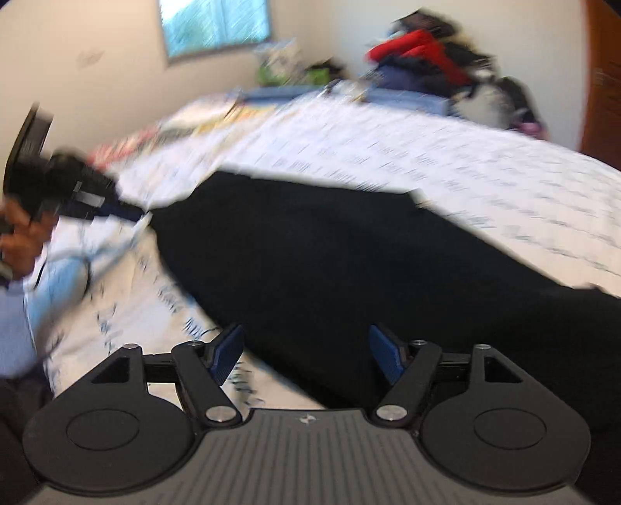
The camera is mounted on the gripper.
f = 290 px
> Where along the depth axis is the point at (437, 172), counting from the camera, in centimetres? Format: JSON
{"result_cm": 38.9}
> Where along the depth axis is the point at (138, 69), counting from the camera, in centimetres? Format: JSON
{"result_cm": 147.6}
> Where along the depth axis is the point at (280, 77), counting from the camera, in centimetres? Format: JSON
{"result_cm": 201.4}
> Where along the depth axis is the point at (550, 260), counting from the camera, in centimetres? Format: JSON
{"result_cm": 21.7}
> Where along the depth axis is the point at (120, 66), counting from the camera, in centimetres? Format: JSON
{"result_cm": 136.0}
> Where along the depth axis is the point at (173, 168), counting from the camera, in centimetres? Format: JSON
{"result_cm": 52.3}
